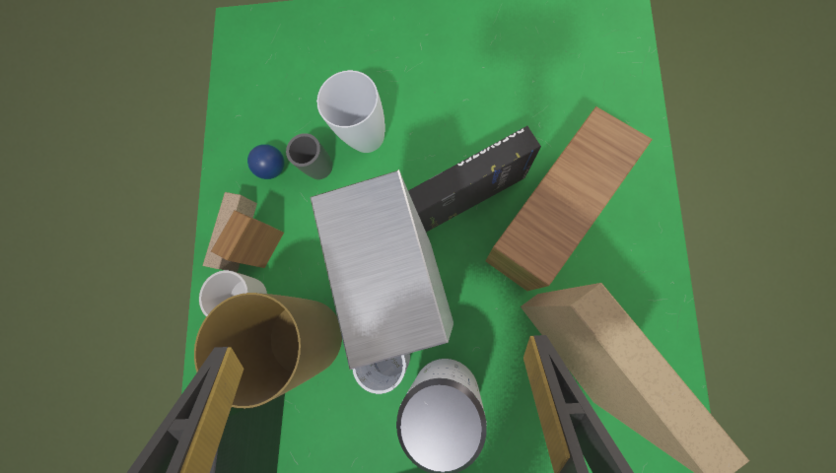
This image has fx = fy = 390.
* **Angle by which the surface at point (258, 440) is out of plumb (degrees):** 0
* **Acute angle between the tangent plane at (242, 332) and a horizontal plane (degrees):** 88
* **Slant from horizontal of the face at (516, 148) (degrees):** 0
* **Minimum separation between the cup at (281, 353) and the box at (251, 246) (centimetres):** 5.0
